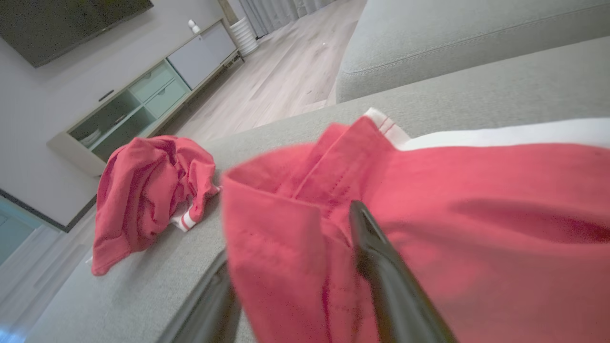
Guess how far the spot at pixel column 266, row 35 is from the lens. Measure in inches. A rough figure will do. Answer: Around 139 inches.
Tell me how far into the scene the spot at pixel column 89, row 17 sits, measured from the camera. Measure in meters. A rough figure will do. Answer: The spot at pixel column 89, row 17 sits about 1.70 meters away.
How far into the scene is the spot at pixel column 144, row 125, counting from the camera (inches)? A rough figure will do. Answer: 74 inches or so.
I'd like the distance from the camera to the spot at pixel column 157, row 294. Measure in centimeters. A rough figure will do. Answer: Estimated at 22 centimeters.
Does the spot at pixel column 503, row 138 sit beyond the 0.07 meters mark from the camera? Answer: Yes.
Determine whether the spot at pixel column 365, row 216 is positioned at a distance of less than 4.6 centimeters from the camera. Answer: No.
